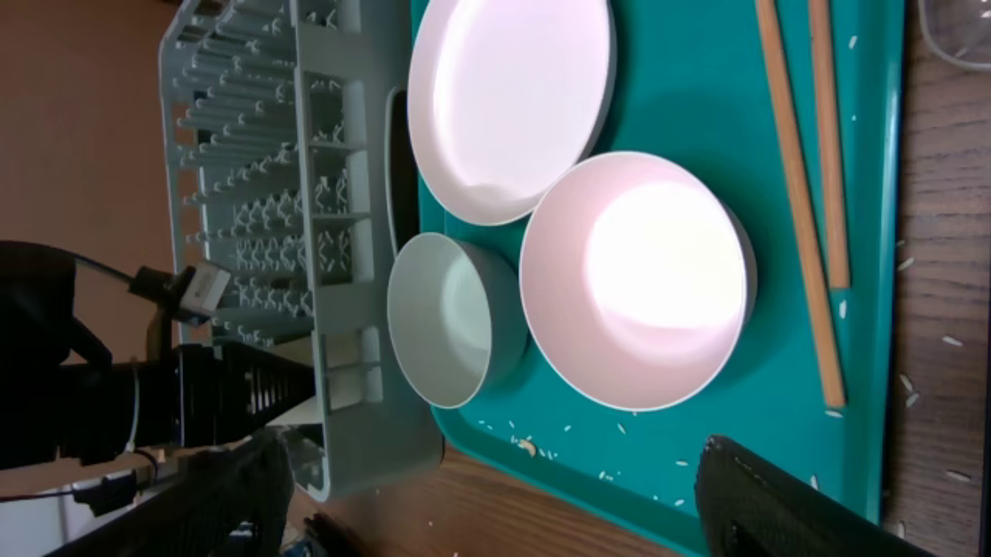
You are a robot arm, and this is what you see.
Depth aside, aligning with the teal tray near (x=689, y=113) needs a move of 4in to the right and 2in up.
The left-right offset of the thin wooden chopstick near (x=830, y=373) with respect to the end effector is 6in to the right.
As far as I can tell, the thin wooden chopstick near (x=830, y=373) is 8in from the camera.
